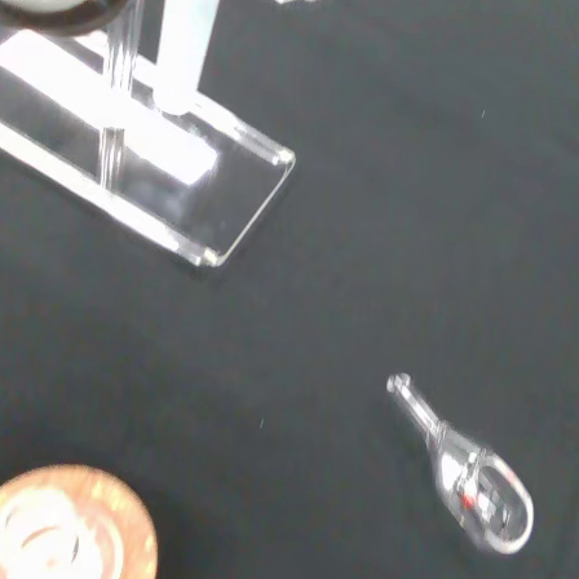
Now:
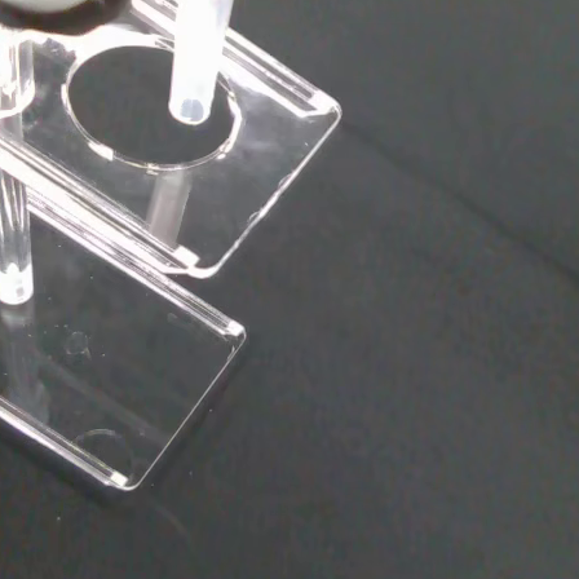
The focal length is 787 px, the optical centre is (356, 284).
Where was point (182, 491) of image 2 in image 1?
[256, 270]
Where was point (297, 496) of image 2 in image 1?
[345, 278]
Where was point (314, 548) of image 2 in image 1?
[361, 313]
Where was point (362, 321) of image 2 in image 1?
[385, 157]
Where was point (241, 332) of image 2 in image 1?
[291, 159]
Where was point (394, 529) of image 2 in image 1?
[422, 304]
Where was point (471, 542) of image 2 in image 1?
[482, 315]
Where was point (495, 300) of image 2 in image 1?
[492, 146]
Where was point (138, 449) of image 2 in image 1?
[219, 239]
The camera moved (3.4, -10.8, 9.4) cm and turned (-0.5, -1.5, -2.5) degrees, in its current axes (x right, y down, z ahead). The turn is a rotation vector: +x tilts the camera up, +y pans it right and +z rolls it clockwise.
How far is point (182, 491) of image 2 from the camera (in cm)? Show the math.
Same point in image 1: (256, 270)
Lens distortion: small
Corrected for the turn = (256, 270) rotated by (0.5, 1.5, 2.5) degrees = (278, 259)
Shift in y = 259 - 491 = -232 px
Pixels from centre = 259 - 284 = -25 px
Depth = (focal length * move down - pixels from centre * move ahead) / shift = (787 * (-10.8) - (-25) * 9.4) / (-232) = (-8499.6 - (-235)) / (-232) = -8264.6 / (-232) = 35.6 cm
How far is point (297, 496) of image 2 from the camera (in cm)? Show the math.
Same point in image 1: (345, 278)
Lens distortion: small
Corrected for the turn = (345, 278) rotated by (0.5, 1.5, 2.5) degrees = (366, 271)
Shift in y = 271 - 496 = -225 px
Pixels from centre = 271 - 284 = -13 px
Depth = (focal length * move down - pixels from centre * move ahead) / shift = (787 * (-10.8) - (-13) * 9.4) / (-225) = (-8499.6 - (-122.2)) / (-225) = -8377.4 / (-225) = 37.2 cm
